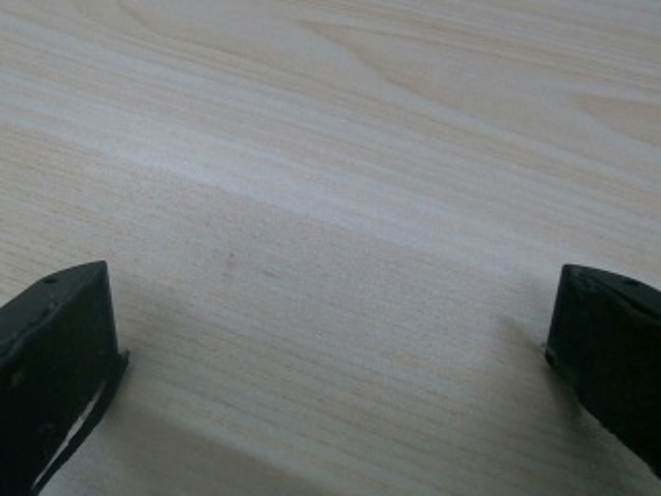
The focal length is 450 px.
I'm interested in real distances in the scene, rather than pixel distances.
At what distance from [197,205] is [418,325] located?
61 mm

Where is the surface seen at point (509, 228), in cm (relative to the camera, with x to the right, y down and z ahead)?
(4.5, -0.5, 11.7)

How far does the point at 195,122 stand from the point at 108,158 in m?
0.026

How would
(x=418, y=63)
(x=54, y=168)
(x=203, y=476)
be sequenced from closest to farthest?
1. (x=203, y=476)
2. (x=54, y=168)
3. (x=418, y=63)

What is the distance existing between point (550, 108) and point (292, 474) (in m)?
0.122

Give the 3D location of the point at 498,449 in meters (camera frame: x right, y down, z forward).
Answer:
(0.033, 0.040, 0.093)

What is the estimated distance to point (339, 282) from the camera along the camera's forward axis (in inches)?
4.20

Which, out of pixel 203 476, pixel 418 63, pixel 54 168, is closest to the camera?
pixel 203 476

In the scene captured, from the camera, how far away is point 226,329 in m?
0.099

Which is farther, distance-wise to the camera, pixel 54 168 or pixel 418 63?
pixel 418 63

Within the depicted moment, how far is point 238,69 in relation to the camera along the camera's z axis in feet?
0.446

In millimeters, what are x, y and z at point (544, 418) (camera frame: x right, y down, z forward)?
(44, 35, 97)

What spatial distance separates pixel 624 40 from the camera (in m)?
0.154

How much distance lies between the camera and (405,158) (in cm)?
12.5

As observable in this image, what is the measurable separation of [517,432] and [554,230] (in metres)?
0.051

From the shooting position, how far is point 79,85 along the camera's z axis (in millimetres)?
128

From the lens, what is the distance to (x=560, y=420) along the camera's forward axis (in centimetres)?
9.7

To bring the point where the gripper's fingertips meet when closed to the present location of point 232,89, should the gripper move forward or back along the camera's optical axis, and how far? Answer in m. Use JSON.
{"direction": "forward", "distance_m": 0.019}

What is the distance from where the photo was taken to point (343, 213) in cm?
11.5

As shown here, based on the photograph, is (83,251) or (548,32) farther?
(548,32)

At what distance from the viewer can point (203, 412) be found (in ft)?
0.297

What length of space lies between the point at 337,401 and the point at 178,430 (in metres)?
0.033

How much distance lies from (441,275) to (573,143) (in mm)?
59

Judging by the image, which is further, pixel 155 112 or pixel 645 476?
pixel 155 112

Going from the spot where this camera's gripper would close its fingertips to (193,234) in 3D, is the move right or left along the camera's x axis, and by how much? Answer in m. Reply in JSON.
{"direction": "left", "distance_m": 0.033}

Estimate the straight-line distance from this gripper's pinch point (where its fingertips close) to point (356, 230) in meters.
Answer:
0.013

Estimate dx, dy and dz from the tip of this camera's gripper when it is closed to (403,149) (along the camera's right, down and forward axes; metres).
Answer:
(0.021, -0.034, 0.014)
